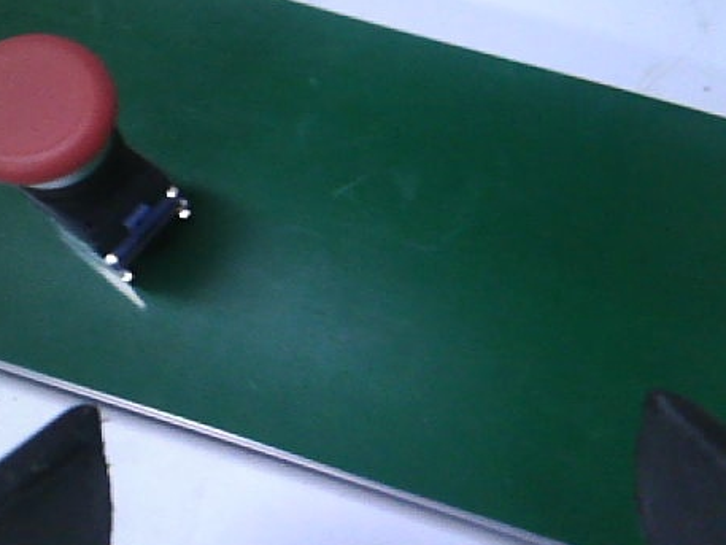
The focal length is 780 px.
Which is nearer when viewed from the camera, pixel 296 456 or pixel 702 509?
pixel 702 509

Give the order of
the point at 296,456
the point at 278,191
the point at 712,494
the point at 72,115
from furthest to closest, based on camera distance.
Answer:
the point at 278,191, the point at 296,456, the point at 72,115, the point at 712,494

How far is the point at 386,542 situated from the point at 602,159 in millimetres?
155

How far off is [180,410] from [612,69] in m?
0.243

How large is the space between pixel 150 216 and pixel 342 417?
0.081 m

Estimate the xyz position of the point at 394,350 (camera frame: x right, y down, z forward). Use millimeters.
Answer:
(10, 24, 239)

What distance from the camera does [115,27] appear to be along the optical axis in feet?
0.883

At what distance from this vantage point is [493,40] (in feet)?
1.162

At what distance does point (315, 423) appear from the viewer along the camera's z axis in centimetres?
23.2

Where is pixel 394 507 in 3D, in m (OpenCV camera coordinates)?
(0.012, 0.086, 0.291)

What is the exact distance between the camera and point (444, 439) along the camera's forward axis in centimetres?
23.2

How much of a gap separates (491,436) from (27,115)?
151 millimetres

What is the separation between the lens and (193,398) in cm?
23.3

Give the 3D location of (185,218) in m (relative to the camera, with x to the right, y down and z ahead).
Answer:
(-0.057, -0.017, 0.249)

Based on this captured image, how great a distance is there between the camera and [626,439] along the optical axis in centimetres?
23.3

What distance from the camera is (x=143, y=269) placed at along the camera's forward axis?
0.243 metres

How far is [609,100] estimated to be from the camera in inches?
10.48

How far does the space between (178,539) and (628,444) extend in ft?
0.525

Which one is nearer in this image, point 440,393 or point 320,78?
point 440,393

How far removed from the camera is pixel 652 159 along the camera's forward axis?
26.0 cm

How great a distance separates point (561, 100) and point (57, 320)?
0.583 feet

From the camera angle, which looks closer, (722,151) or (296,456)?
(296,456)

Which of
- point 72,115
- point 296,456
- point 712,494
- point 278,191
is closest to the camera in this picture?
point 712,494
